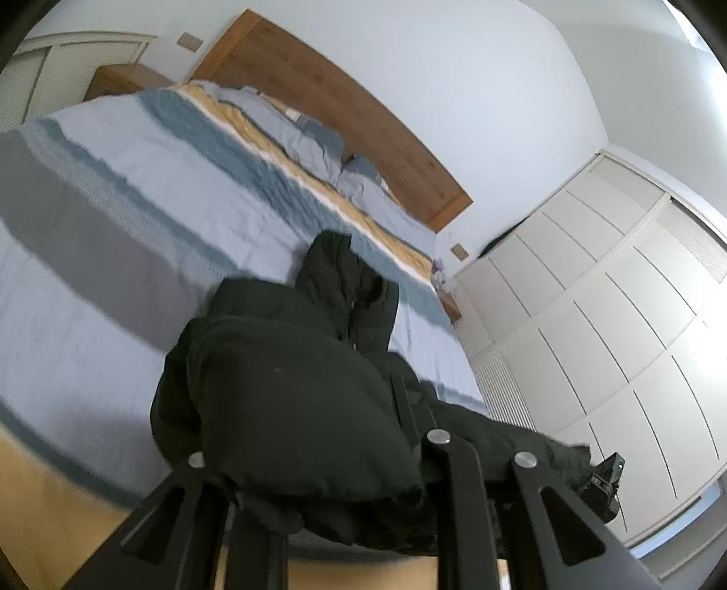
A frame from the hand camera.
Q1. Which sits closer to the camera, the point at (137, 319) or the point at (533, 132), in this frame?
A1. point at (137, 319)

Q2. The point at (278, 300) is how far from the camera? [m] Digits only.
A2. 0.47

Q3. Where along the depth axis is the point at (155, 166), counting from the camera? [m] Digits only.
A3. 0.47

